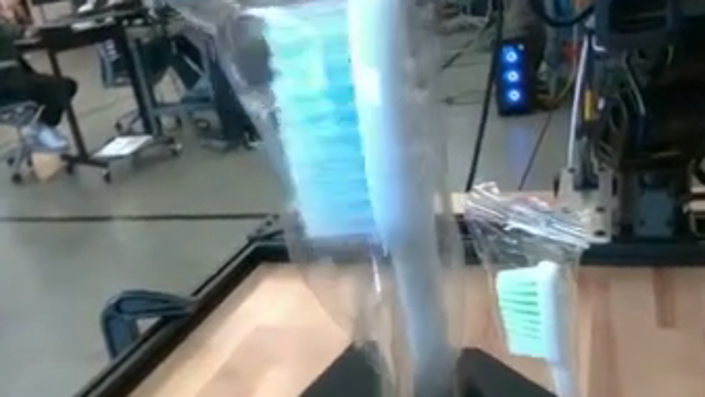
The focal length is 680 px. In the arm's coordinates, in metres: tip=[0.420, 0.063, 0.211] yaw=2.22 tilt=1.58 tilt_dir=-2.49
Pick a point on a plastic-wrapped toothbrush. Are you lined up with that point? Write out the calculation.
Plastic-wrapped toothbrush: pixel (348, 106)
Spot straight below the gripper: (417, 373)
Offset right in the image ≈ -0.006 m
Offset up in the image ≈ 0.002 m
Image right, in the arm's axes = (cos(yaw), sin(yaw)) = (cos(2.22), sin(2.22)) = (-0.605, 0.797)
Image up, in the arm's axes = (-sin(yaw), cos(yaw)) = (-0.797, -0.605)
Move = offset right * image right + offset up * image up = -0.006 * (-0.605, 0.797) + 0.002 * (-0.797, -0.605) = (0.002, -0.006) m
Goal = tip + move = (0.420, 0.063) + (0.002, -0.006) = (0.422, 0.057) m
Distance to move = sqrt(0.002^2 + (-0.006)^2) = 0.006 m
Lined up (within 0.02 m)? 0.006 < 0.02, so yes
